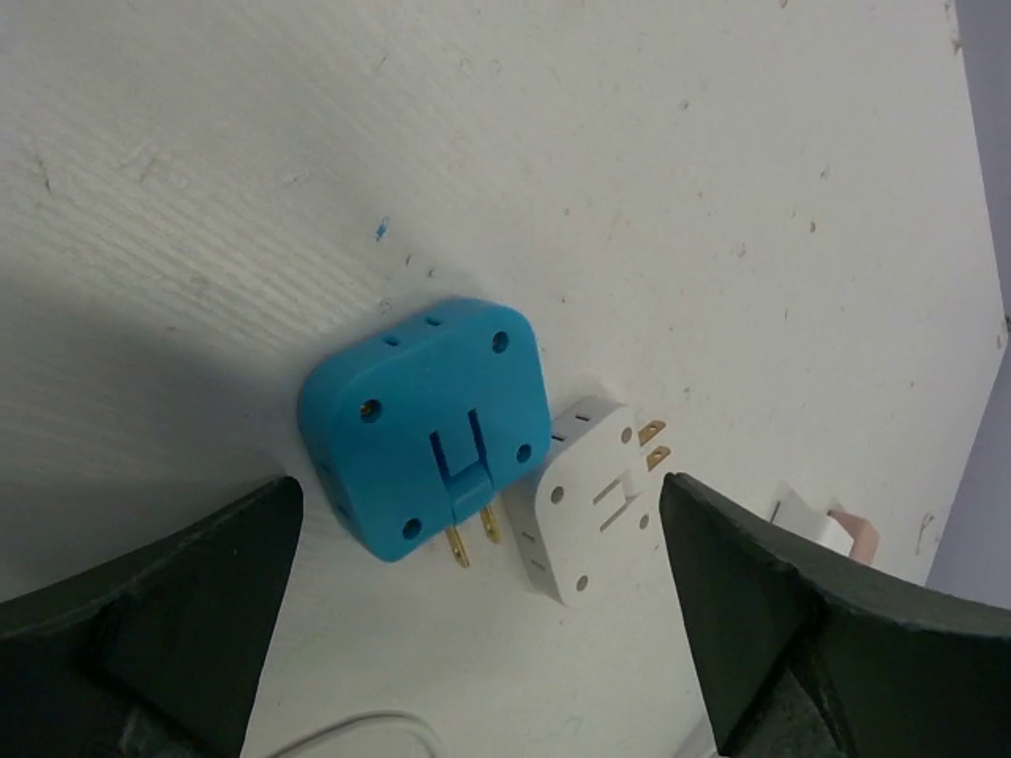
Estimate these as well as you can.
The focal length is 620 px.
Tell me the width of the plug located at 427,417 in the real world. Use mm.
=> 65
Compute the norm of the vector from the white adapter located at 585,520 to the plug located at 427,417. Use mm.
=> 83
